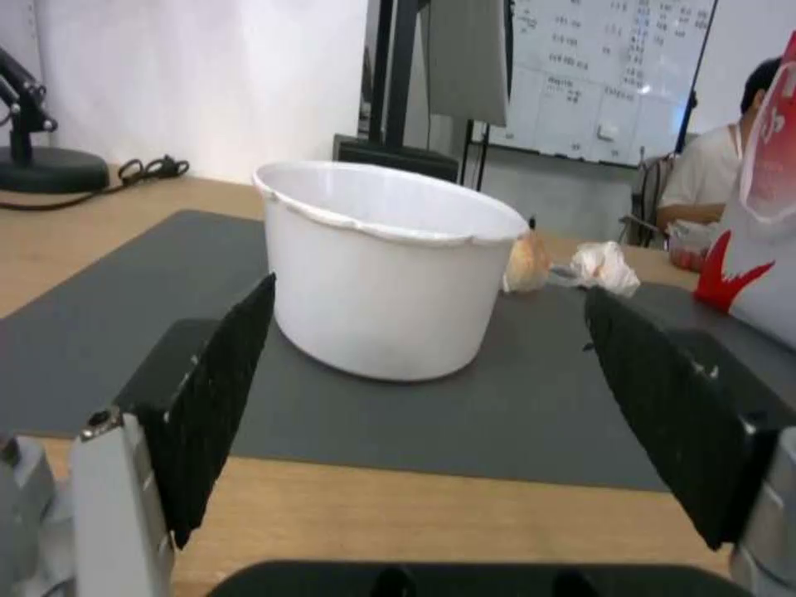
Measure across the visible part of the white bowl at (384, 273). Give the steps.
Real size ≈ 17.2 cm
Edge pixels: (267, 247), (495, 299)
Size in pixels = √((495 - 267)² + (299 - 247)²) = 234 px
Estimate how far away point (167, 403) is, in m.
0.076
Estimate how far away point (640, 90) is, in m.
2.871
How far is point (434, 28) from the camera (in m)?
1.824
